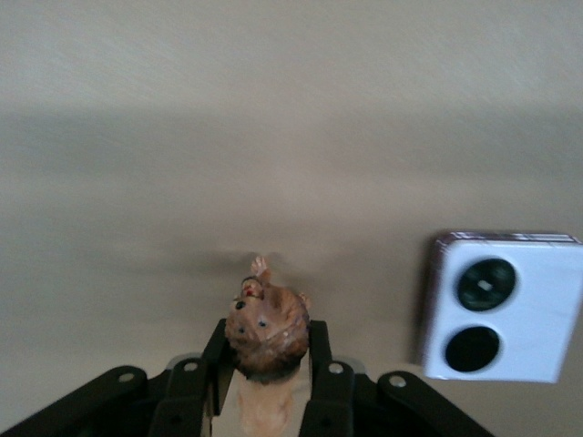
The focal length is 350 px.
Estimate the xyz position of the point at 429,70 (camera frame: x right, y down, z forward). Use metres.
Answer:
(0.062, -0.070, 0.161)

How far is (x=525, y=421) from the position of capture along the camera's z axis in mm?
221

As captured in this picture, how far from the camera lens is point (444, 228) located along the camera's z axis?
0.605 feet

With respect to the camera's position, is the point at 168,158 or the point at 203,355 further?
the point at 168,158

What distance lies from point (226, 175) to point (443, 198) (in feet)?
0.36

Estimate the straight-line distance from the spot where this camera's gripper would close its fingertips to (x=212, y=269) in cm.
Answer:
6.0

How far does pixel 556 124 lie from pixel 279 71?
0.437 ft

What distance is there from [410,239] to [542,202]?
0.223ft

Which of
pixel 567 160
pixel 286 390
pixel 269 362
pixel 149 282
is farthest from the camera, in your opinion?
pixel 149 282

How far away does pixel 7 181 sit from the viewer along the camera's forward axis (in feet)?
0.61

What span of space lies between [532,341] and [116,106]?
0.25 m

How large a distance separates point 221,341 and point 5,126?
0.15m

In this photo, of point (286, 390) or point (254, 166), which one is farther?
point (254, 166)

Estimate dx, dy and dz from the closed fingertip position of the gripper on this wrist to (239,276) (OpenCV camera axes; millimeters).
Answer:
(-20, -32, 33)

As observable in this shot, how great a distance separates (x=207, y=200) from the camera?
18.4 centimetres

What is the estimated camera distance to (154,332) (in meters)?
0.21

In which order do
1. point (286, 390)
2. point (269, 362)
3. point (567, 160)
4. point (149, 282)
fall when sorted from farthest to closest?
point (149, 282) → point (567, 160) → point (286, 390) → point (269, 362)

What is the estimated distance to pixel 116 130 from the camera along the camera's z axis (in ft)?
0.57

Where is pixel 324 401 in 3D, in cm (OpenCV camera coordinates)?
(0.8, 4.9, 9.6)

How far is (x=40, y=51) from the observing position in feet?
0.54

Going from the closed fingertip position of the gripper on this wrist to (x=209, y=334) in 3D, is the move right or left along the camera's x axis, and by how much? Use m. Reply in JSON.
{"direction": "left", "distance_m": 0.041}

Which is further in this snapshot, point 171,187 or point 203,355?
point 171,187

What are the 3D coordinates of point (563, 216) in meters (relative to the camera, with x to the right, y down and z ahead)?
(0.138, -0.003, 0.179)

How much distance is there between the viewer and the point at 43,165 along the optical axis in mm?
182

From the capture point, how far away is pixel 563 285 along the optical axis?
0.597 feet

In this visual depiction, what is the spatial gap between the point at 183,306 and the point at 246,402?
0.07 m

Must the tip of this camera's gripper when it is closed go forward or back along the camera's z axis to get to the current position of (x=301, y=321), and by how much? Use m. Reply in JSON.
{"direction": "back", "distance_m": 0.030}
